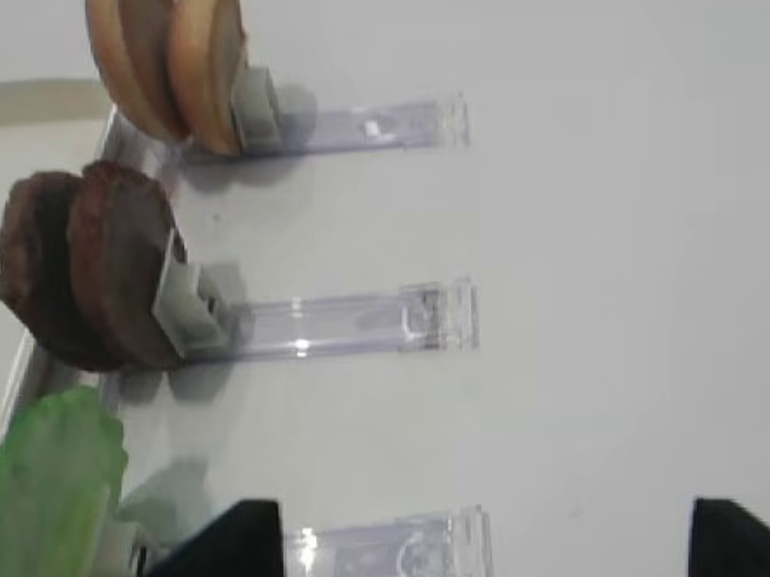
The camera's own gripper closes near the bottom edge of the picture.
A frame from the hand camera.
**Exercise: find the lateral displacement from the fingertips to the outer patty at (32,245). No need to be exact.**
18 centimeters left.

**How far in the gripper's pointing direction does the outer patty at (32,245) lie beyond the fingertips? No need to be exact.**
About 23 centimeters.

